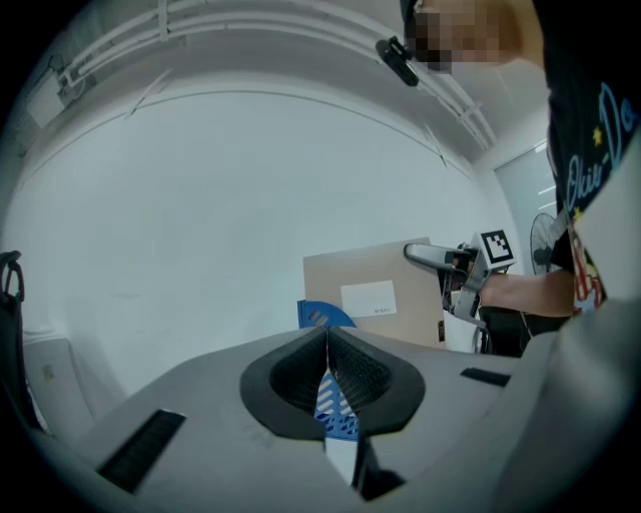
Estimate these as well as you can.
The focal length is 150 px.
From where the picture was taken, the surface at [432, 232] is about 77.4 centimetres away.
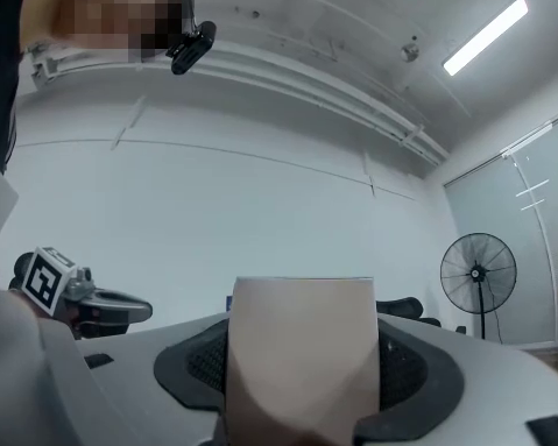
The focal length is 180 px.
From where the picture was taken, the surface at [258, 232] is about 125.7 centimetres away.
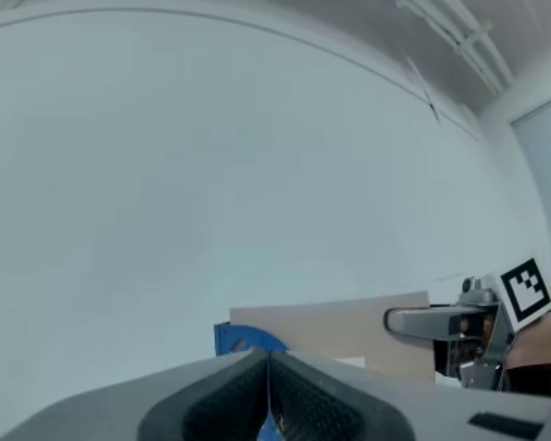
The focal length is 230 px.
From where the picture was taken, the surface at [113, 345] is about 34.4 centimetres away.
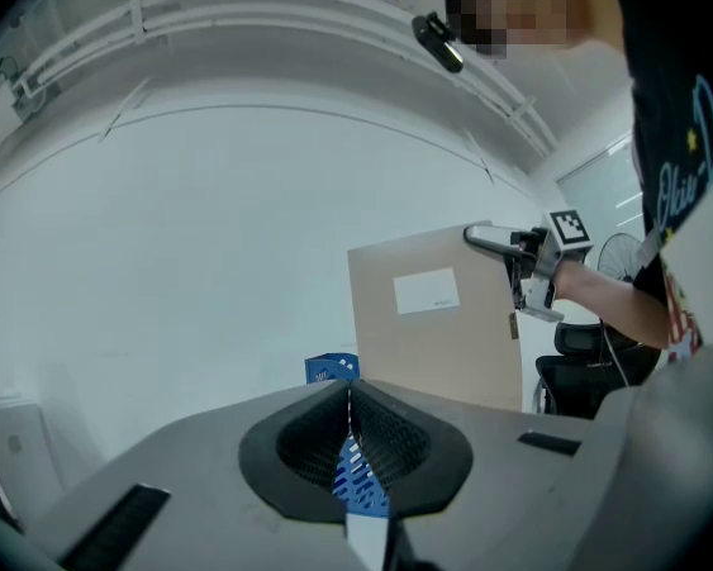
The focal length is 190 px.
From where the picture was taken, the surface at [199, 394] is about 36.8 centimetres away.
